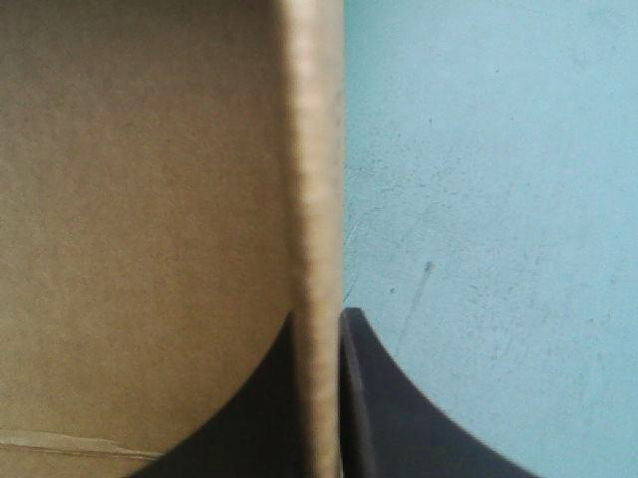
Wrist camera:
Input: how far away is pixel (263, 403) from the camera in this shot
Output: 7.9cm.
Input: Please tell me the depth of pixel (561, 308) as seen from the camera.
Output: 40.3cm.
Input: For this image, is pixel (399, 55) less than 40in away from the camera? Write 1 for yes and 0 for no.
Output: 1
